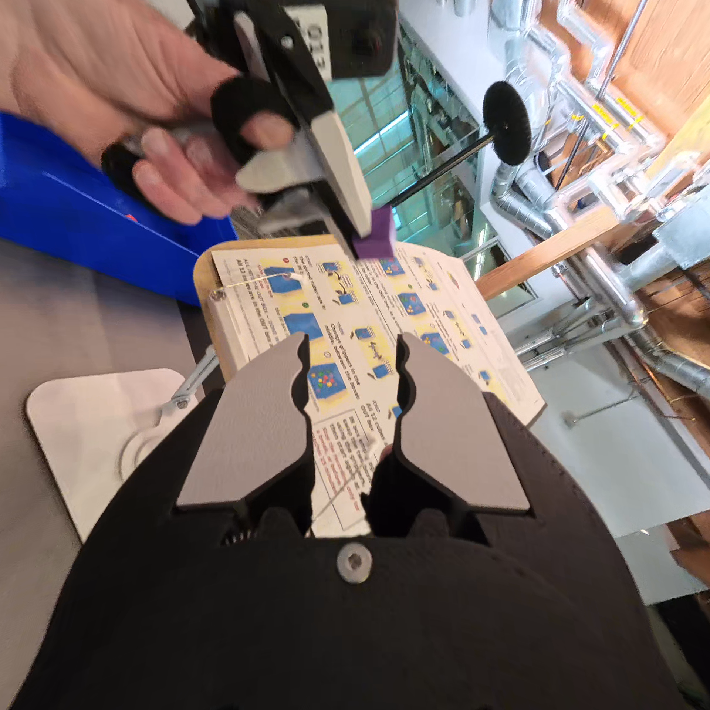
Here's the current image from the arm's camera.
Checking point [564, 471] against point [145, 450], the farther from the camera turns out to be point [145, 450].
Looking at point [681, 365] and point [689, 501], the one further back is point [689, 501].
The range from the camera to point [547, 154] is 3.44 metres.
